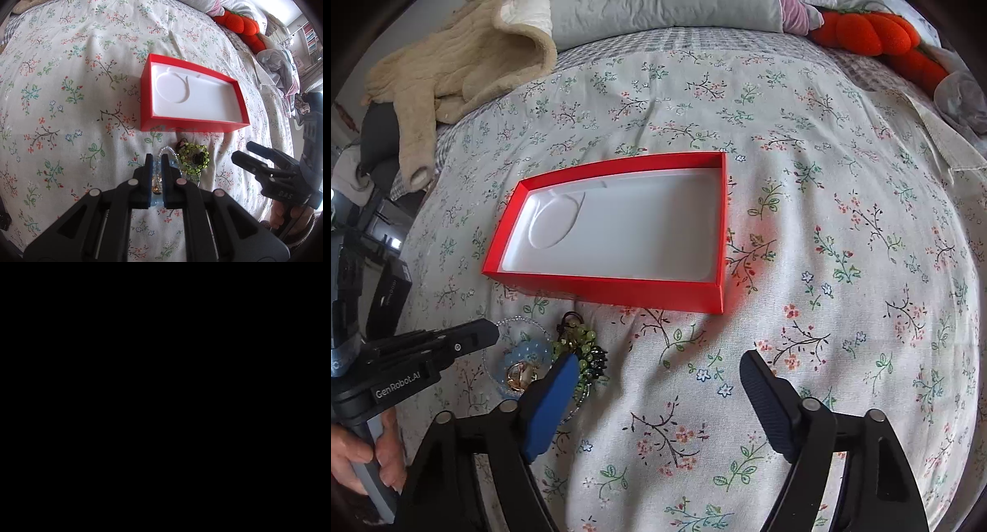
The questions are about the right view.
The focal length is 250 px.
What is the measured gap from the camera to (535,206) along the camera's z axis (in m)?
0.20

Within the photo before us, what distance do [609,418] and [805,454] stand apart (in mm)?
135

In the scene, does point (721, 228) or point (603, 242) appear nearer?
point (721, 228)

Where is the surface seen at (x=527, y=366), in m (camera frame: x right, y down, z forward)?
(-0.115, 0.068, 0.190)

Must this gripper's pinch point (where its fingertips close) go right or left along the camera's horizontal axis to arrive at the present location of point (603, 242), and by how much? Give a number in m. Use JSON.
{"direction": "left", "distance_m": 0.039}

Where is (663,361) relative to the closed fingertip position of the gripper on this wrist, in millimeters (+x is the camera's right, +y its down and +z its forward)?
(1, 13, 37)

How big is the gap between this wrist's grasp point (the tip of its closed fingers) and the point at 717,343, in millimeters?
46

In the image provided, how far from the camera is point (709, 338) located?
0.16 m

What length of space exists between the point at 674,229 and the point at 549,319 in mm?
131

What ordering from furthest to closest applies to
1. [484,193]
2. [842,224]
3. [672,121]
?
[484,193] > [672,121] > [842,224]

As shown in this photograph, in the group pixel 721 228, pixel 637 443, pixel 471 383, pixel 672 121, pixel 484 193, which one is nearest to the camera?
pixel 721 228

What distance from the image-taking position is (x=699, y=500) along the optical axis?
12.3 cm

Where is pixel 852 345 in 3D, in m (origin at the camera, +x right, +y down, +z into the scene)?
(0.140, 0.042, 0.142)

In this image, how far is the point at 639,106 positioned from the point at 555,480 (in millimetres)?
431

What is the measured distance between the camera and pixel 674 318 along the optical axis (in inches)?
6.79

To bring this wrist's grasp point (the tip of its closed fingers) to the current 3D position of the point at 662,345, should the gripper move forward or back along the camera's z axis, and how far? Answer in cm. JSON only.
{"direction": "forward", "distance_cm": 3.9}

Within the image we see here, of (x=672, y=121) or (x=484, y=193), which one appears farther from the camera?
(x=484, y=193)

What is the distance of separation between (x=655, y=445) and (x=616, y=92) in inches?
16.48

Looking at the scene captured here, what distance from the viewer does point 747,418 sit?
0.14 metres

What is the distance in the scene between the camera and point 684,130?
9.24 inches

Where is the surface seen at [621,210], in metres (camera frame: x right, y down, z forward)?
(-0.027, -0.055, 0.169)

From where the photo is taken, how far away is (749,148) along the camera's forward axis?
20.8 cm

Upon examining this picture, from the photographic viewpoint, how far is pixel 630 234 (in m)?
0.16

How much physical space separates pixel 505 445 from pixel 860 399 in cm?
20.7

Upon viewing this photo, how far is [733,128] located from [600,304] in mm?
229

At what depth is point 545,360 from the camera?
18.9 cm
